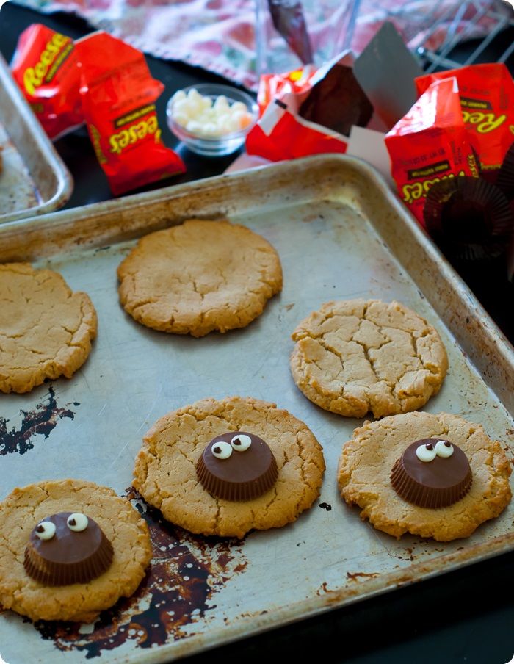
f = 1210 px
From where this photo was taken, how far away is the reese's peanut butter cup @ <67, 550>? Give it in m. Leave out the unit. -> 0.626
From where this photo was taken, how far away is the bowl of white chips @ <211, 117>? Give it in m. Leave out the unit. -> 0.885
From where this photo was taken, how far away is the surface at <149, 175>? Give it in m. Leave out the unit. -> 0.853
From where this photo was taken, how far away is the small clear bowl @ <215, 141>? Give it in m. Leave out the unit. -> 0.873
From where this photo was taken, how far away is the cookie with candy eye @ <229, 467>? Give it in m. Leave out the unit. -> 0.665
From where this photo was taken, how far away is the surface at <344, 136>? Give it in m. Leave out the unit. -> 0.844
